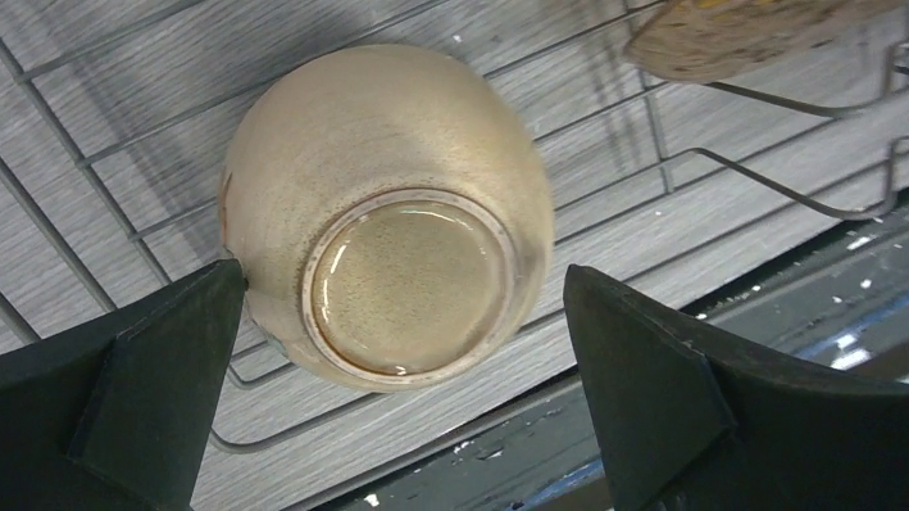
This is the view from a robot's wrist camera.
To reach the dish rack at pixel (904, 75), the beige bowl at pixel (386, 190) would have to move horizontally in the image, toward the right.
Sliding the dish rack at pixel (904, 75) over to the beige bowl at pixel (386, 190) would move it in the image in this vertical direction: down.
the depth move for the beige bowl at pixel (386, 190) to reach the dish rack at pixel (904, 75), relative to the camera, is farther
